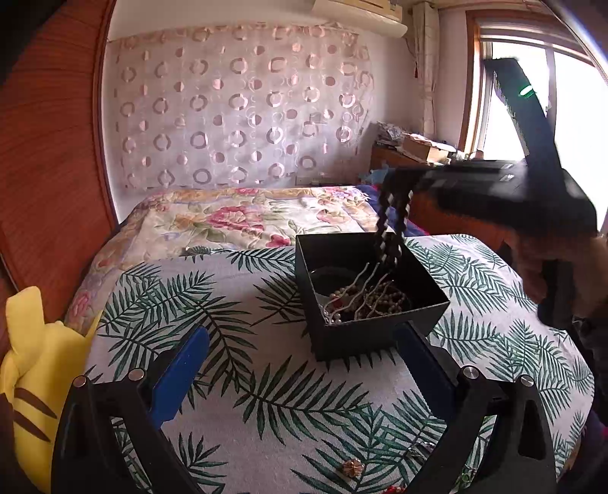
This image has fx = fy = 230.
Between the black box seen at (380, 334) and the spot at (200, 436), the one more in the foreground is the spot at (200, 436).
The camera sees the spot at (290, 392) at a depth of 17.2 cm.
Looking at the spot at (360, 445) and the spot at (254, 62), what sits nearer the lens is the spot at (360, 445).
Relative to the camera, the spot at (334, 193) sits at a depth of 136.3 cm.
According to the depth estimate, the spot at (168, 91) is 126.6 cm from the camera.
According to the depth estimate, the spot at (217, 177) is 184.0 cm from the camera.
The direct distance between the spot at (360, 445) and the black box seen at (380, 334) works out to 9.8 cm.
